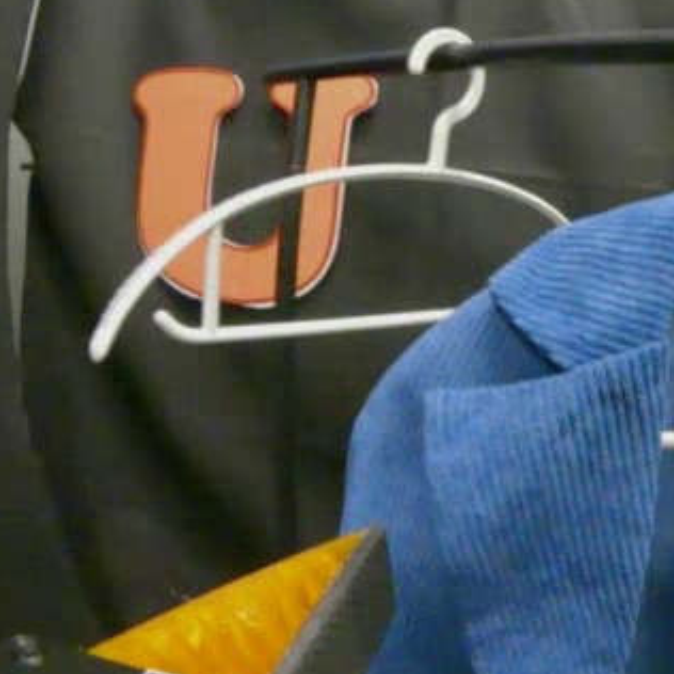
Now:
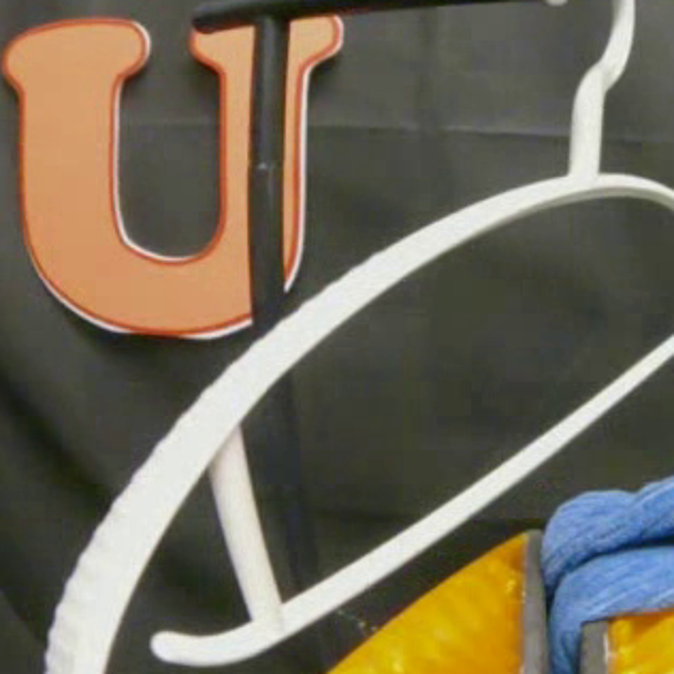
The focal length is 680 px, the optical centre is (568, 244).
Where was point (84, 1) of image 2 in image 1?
[197, 53]
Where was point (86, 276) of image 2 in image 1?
[179, 255]
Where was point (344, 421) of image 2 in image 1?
[346, 383]
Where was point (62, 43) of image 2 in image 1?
[179, 83]
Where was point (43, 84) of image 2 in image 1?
[162, 111]
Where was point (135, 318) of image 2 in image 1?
[210, 289]
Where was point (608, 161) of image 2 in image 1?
[561, 192]
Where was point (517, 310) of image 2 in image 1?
hidden
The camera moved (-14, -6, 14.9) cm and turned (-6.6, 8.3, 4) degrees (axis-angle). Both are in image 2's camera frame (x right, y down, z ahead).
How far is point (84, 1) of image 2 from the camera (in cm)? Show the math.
Match in image 1: (197, 53)
Lens distortion: too large to triangulate
Estimated depth ≈ 41.7 cm
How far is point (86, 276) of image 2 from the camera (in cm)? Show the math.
Match in image 1: (179, 255)
Lens distortion: too large to triangulate
Estimated depth ≈ 45.8 cm
